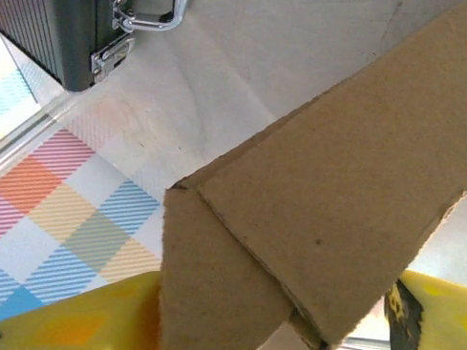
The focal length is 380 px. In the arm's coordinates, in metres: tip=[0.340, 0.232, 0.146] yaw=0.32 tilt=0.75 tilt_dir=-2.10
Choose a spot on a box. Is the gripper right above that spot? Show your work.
Box: pixel (353, 186)
Where the gripper would land: (456, 22)
Gap right in the picture ≈ 0.004 m
Gap up in the picture ≈ 0.019 m (as if seen from straight overhead; perspective puts the point's pixel below the landing spot)
Picture right, in the arm's axes = (cos(yaw), sin(yaw)) = (cos(0.32), sin(0.32)) = (0.949, 0.315)
Picture up, in the arm's axes = (-sin(yaw), cos(yaw)) = (-0.315, 0.949)
Move = gap right × picture right + gap up × picture up = 0.004 × (0.949, 0.315) + 0.019 × (-0.315, 0.949) = (-0.002, 0.019) m
Target = tip + move = (0.340, 0.232) + (-0.002, 0.019) = (0.338, 0.251) m
Length of the move = √((-0.002)² + 0.019²) = 0.019 m
Lined up (within 0.02 m)? 0.019 < 0.02, so yes
